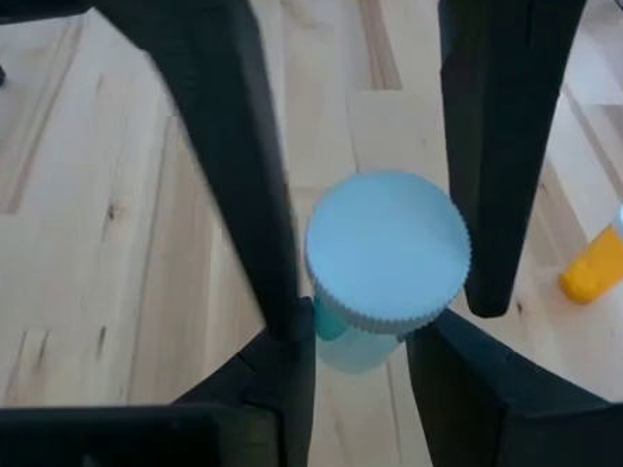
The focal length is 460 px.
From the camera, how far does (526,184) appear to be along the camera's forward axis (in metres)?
0.069

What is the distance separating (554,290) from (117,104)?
30.3 centimetres

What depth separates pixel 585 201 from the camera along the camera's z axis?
0.947 ft

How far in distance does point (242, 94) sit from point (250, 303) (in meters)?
0.178

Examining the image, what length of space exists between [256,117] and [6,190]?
0.262 metres

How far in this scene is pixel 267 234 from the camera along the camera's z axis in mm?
73

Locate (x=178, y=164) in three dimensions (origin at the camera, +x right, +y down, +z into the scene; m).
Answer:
(-0.083, -0.043, 0.287)

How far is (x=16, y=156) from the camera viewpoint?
283mm

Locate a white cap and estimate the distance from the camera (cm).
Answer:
(389,267), 7.1 cm

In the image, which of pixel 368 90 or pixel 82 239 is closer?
pixel 82 239

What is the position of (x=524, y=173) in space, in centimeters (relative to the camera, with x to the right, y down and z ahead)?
(3.2, -0.9, 6.9)

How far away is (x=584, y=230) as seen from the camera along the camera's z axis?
10.84 inches

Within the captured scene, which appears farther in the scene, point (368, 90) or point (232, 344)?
point (368, 90)

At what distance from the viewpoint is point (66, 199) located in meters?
0.267

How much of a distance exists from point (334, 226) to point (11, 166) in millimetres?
280

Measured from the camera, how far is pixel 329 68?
1.145 ft

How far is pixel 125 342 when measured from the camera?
0.222 metres

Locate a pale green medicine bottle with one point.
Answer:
(357,349)

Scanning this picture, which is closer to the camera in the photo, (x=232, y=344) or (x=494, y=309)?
(x=494, y=309)
